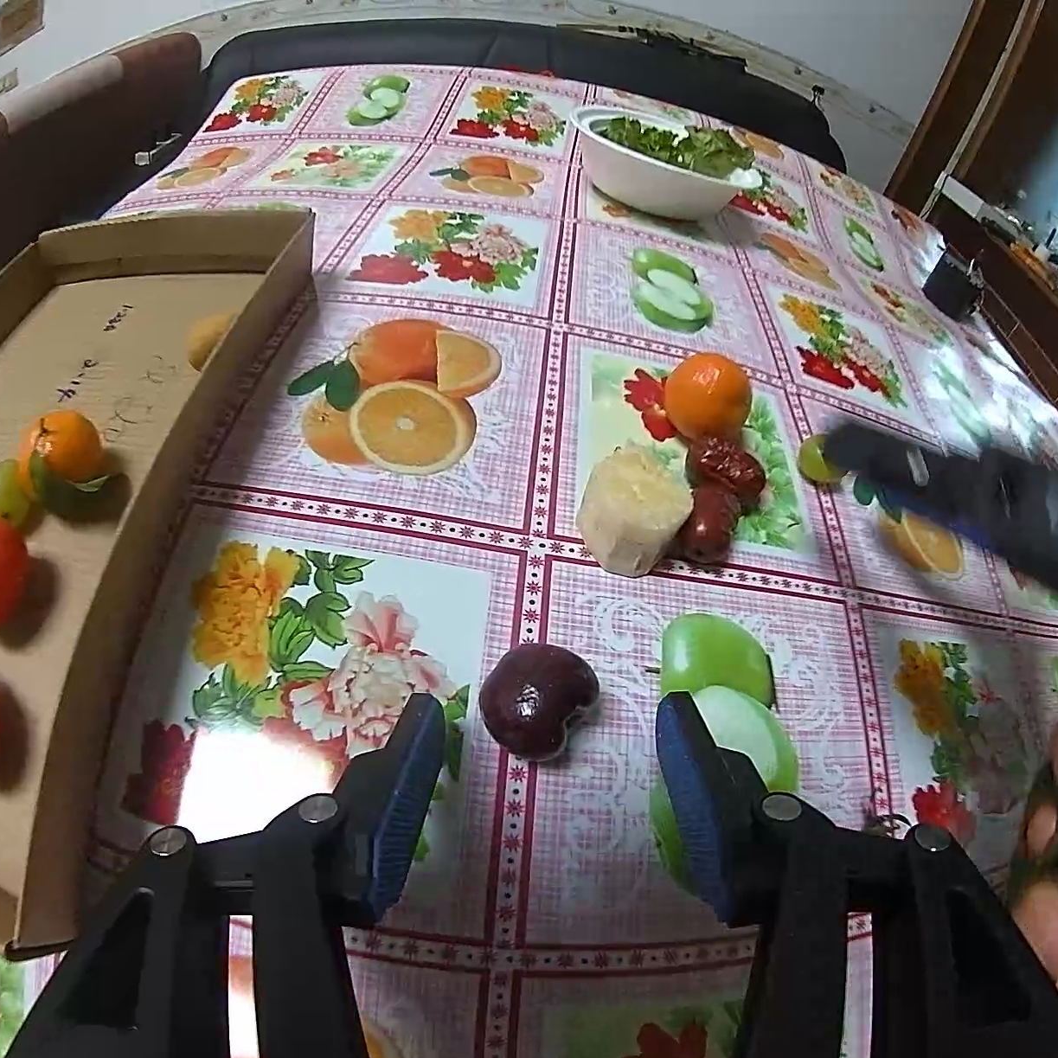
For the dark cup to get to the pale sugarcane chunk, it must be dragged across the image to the left.
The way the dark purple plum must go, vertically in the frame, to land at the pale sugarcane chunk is up.
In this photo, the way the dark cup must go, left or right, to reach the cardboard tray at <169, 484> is left.
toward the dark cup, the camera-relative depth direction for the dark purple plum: farther
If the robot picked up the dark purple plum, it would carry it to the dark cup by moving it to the right in the frame.
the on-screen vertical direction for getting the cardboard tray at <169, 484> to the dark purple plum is down
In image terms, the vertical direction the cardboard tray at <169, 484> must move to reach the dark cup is up.
